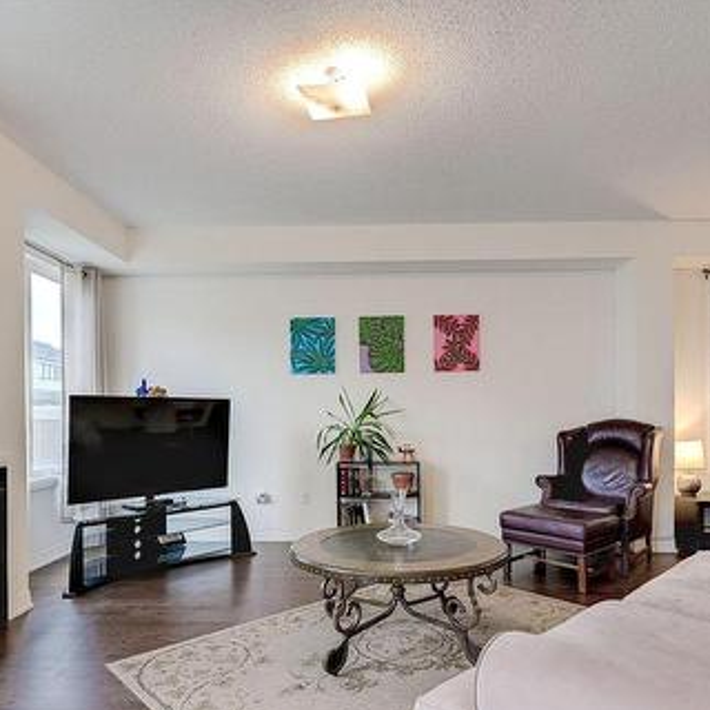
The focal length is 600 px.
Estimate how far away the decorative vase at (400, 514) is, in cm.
302.7
